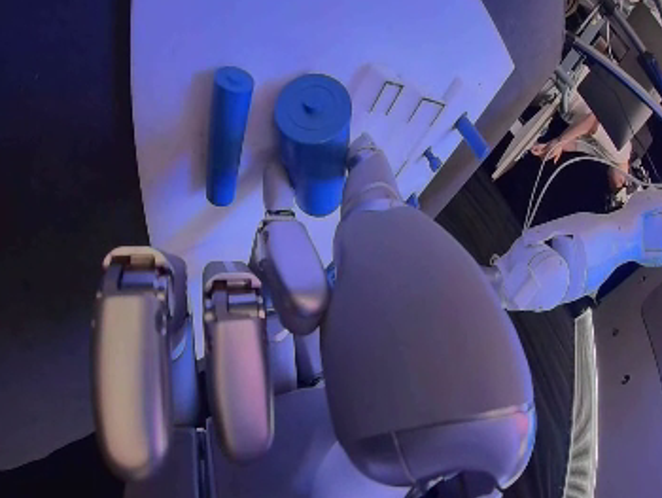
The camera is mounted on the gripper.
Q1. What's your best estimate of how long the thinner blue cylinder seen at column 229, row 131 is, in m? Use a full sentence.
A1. The maximum extent of the thinner blue cylinder seen at column 229, row 131 is roughly 0.050 m.

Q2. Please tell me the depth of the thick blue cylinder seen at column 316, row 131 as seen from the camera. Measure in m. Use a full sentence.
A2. The distance between the lens and the thick blue cylinder seen at column 316, row 131 is 0.097 m.

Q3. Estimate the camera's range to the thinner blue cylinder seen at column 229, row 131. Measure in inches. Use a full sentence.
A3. The thinner blue cylinder seen at column 229, row 131 appears at a camera distance of 3.3 in.

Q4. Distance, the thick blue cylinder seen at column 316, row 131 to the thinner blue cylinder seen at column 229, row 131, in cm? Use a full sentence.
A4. The thinner blue cylinder seen at column 229, row 131 lies at a distance from the thick blue cylinder seen at column 316, row 131 of about 3.4 cm.

